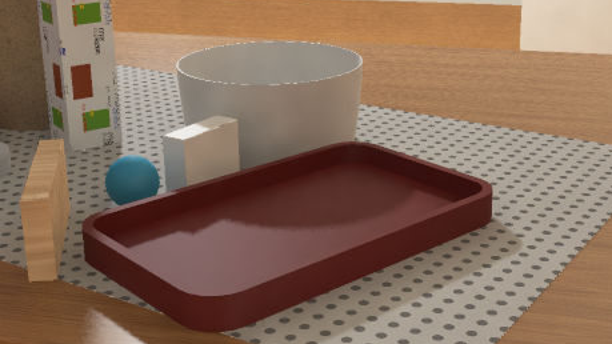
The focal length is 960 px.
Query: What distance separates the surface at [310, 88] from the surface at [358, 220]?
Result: 147 mm
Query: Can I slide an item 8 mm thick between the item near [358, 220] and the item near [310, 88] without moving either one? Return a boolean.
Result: true
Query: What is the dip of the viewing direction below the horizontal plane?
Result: 20°
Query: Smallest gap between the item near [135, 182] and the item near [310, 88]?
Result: 83 mm
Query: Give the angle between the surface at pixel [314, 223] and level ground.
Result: 0°
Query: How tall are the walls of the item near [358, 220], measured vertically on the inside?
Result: 16 mm
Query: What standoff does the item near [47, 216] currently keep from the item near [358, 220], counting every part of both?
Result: 15 mm
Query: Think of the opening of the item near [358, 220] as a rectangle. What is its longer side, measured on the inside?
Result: 247 mm
